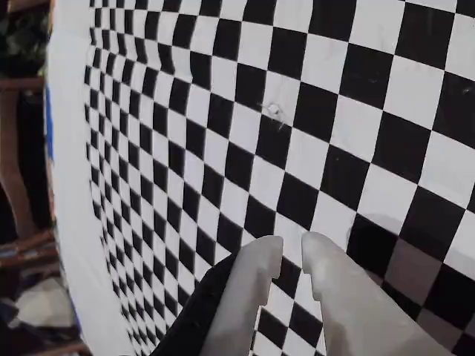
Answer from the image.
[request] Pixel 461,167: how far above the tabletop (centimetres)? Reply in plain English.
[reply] Measured up from the tabletop, pixel 461,167 is at 0.0 centimetres.
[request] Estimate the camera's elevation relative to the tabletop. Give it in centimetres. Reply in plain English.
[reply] The camera is 12.3 centimetres above the tabletop.
